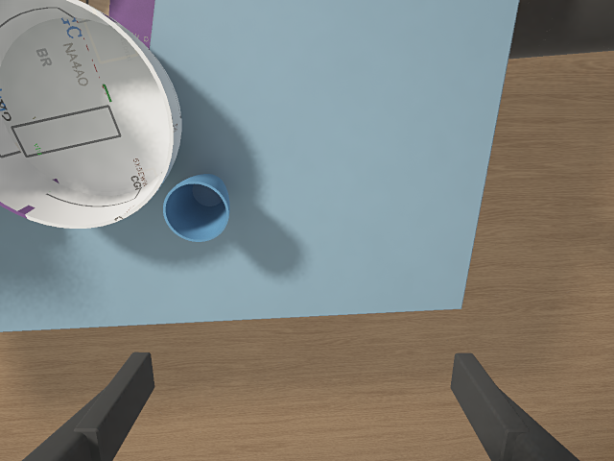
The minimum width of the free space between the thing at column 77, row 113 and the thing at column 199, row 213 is 0.8 cm.
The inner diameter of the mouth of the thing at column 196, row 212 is 4.3 cm.
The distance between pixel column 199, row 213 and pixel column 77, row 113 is 11.8 cm.
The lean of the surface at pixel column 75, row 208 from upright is 7°.
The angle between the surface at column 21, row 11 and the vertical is 8°.
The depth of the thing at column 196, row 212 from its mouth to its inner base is 5.4 cm.
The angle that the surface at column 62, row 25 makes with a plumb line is 90°.
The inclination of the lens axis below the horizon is 67°.
